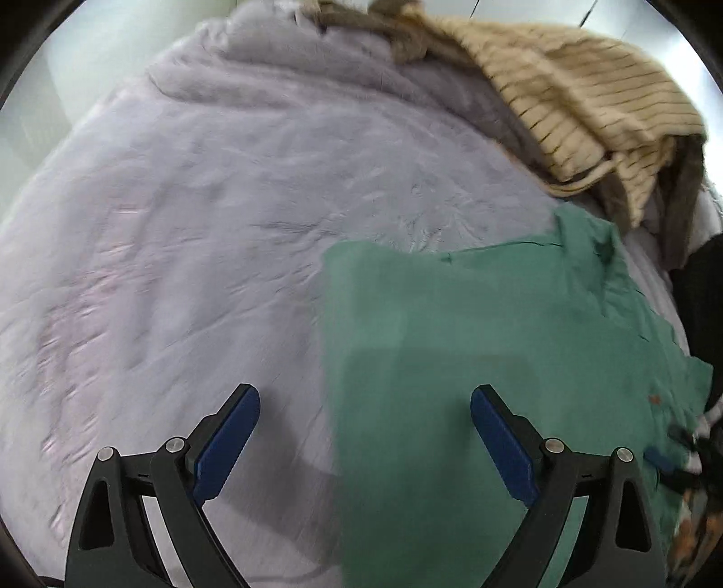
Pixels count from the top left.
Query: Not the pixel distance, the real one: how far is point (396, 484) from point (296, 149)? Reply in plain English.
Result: Measured point to point, point (396, 484) and point (296, 149) are 24.3 centimetres apart.
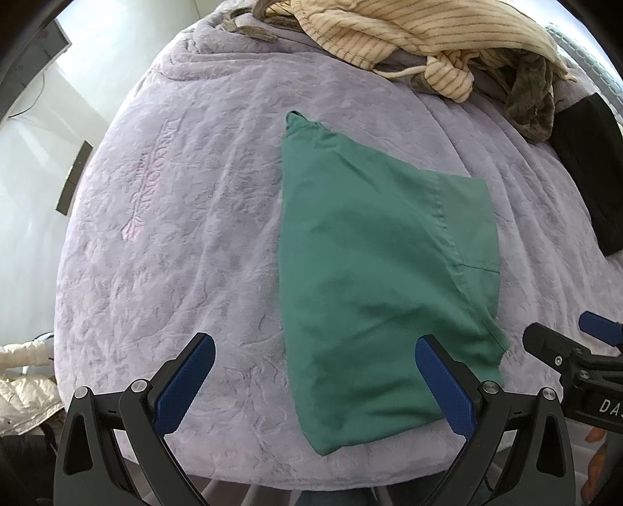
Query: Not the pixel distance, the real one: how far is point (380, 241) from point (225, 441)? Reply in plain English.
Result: Measured point to point, point (380, 241) and point (225, 441) are 28.9 centimetres apart.
